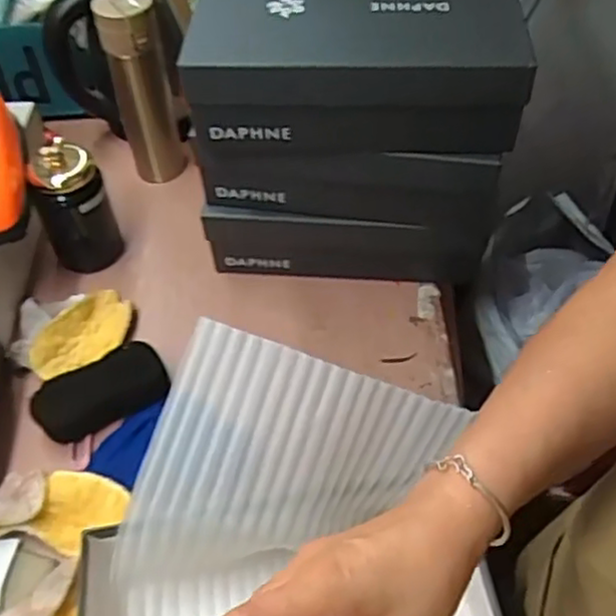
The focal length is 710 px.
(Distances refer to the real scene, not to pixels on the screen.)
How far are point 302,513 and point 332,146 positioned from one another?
322 millimetres

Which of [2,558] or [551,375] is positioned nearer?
[551,375]

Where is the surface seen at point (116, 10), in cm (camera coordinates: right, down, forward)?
(-20.2, -31.5, 73.9)

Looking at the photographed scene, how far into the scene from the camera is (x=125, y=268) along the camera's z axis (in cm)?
81.3

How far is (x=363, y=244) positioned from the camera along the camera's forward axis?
2.488 feet

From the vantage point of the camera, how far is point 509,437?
1.266 ft

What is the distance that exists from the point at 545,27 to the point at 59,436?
758 millimetres

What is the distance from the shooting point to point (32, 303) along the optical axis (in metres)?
0.780

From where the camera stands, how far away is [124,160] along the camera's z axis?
927mm

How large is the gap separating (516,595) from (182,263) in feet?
1.608

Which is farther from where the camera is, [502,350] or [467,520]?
[502,350]

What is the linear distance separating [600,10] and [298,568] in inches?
33.84

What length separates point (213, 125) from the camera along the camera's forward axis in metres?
0.635

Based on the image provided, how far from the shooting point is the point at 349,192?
695mm

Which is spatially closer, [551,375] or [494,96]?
[551,375]

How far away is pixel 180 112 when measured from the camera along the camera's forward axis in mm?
966

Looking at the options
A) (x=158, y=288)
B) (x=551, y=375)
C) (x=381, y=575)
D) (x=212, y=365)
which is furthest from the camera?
(x=158, y=288)

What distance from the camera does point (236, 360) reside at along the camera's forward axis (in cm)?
53.8

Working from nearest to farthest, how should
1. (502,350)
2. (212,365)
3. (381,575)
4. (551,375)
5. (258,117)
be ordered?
(381,575), (551,375), (212,365), (258,117), (502,350)

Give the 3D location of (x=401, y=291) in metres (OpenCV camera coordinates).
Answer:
(0.108, -0.020, 0.811)

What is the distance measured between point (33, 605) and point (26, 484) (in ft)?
0.358

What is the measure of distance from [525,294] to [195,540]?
1.796 ft

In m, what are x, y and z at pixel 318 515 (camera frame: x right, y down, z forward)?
(0.009, 0.163, 0.571)
